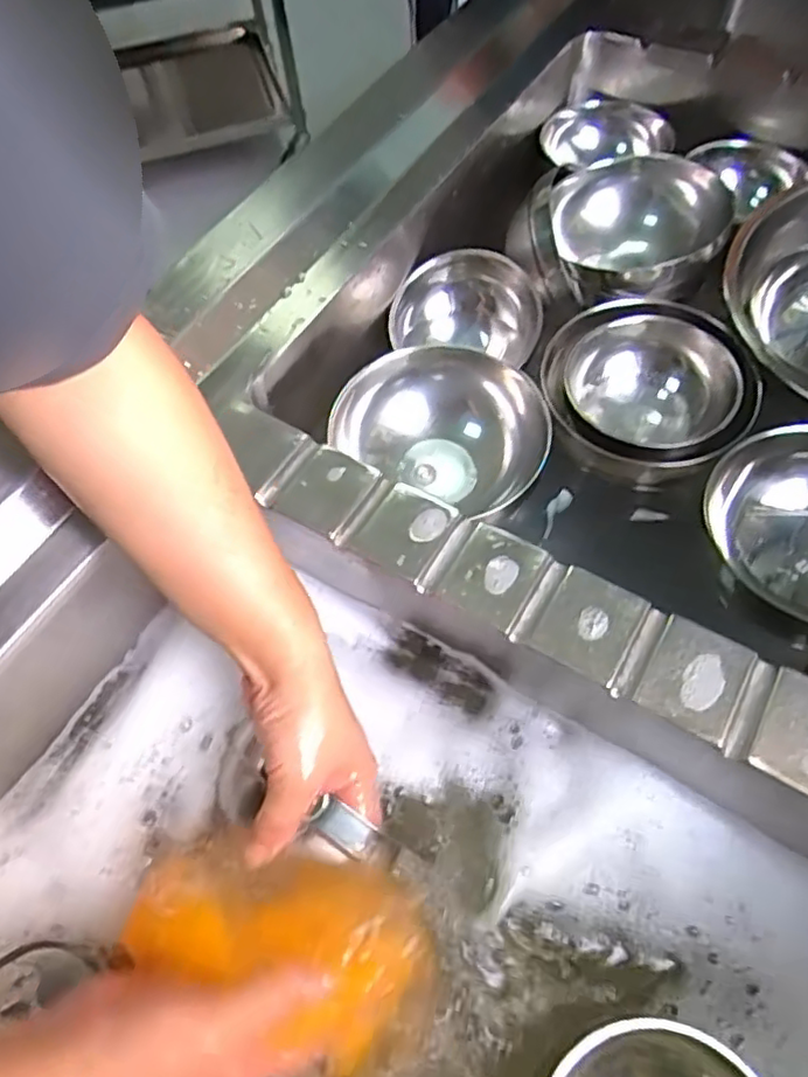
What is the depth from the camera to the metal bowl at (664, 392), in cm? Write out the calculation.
Edge pixels: (540, 388), (763, 388)
True size across the line of sight ≈ 16.5 cm
Apparent size = 763 − 540 = 223 px
Focal length ≈ 700 px
Depth = focal length × true size ÷ apparent size = 700 × 16.5 ÷ 223 = 51.8 cm
